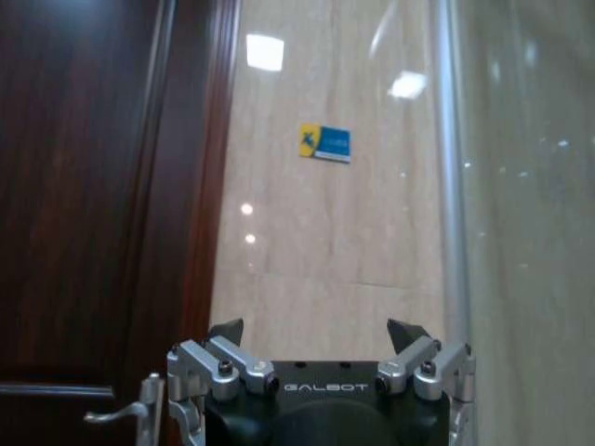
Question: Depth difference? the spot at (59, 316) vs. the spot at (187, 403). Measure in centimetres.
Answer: approximately 47.9cm

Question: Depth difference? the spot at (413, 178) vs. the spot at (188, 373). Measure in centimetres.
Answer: approximately 56.3cm

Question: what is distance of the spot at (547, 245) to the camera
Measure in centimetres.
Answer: approximately 72.0cm

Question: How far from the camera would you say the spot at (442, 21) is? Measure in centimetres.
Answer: approximately 77.8cm

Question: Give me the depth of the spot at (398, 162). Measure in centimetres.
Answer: approximately 71.5cm

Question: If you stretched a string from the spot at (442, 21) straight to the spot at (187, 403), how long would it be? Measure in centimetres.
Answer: approximately 88.6cm

